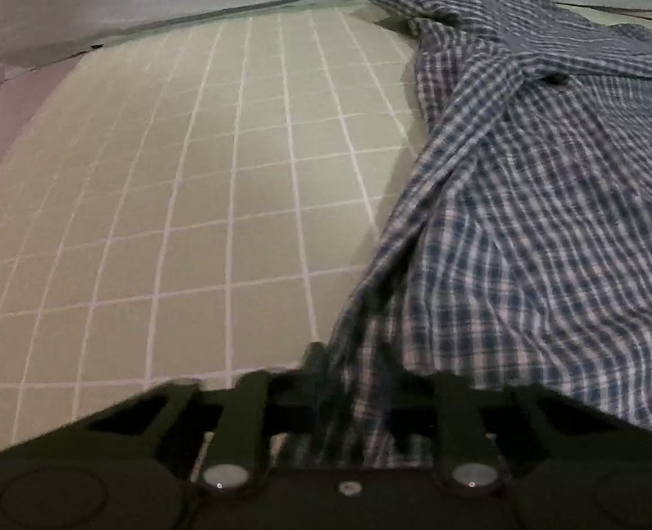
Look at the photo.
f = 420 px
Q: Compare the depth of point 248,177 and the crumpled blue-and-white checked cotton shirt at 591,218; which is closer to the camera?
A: The crumpled blue-and-white checked cotton shirt at 591,218
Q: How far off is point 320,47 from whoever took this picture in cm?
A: 43.9 cm
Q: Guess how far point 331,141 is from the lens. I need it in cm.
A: 31.4 cm
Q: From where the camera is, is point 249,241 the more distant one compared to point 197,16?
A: No
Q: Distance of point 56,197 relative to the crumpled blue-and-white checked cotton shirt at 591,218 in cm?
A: 39.5 cm
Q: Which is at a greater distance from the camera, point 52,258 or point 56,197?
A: Point 56,197
